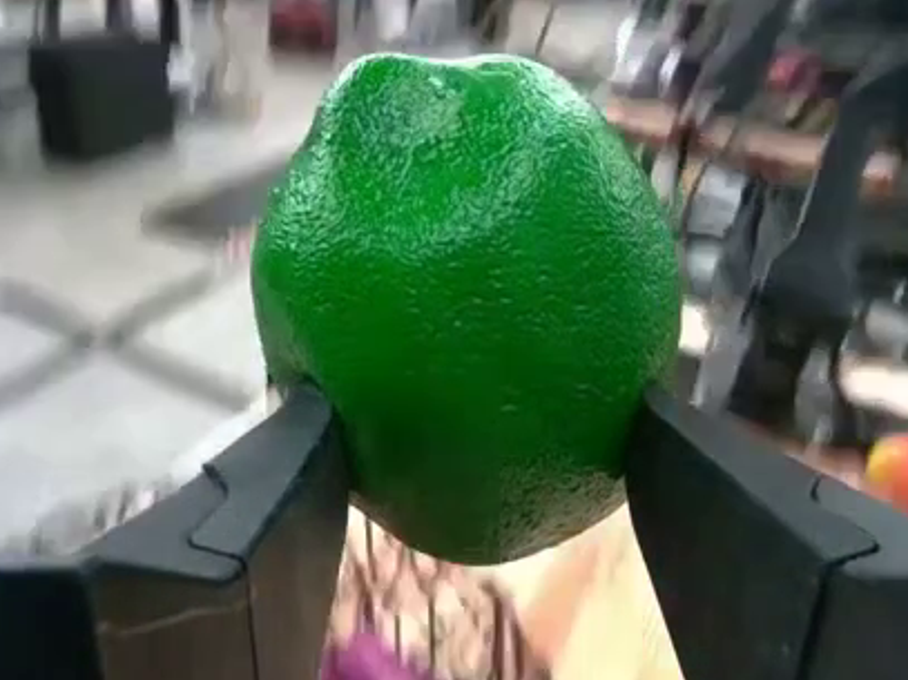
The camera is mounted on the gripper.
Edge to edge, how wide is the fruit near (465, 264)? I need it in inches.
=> 2.4 in
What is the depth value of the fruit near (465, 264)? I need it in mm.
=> 89 mm
